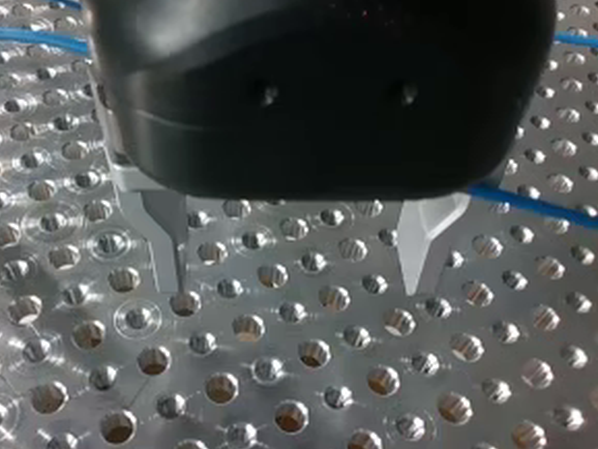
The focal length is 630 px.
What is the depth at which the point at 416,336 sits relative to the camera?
186 mm

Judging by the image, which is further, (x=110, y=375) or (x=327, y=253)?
(x=327, y=253)

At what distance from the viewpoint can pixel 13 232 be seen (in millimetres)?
190

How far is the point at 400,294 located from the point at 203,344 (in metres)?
0.062

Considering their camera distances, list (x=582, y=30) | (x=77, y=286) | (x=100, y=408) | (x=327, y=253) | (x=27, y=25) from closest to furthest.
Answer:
(x=100, y=408)
(x=77, y=286)
(x=327, y=253)
(x=27, y=25)
(x=582, y=30)

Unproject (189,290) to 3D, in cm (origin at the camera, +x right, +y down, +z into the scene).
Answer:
(-3.3, 2.0, 18.5)

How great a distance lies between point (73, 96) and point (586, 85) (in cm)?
20.6

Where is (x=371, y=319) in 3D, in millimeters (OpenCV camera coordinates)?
(21, 28, 187)

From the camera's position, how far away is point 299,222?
207 mm

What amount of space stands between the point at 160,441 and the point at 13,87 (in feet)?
0.477

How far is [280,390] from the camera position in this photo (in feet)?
0.556

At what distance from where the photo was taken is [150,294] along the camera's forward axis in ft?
0.597

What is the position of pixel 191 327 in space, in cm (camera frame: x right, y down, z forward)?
(-3.1, 3.0, 17.7)

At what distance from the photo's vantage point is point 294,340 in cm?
17.9

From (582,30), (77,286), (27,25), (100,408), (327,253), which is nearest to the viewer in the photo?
(100,408)

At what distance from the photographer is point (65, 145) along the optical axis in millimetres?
214

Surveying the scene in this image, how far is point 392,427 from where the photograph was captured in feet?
0.551

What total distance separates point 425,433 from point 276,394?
4.1cm

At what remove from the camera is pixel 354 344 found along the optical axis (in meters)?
0.184

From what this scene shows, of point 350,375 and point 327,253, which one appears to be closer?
point 350,375

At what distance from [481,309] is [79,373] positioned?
0.390ft

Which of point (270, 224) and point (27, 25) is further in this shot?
point (27, 25)

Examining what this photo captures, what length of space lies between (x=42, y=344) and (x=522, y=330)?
13.9cm
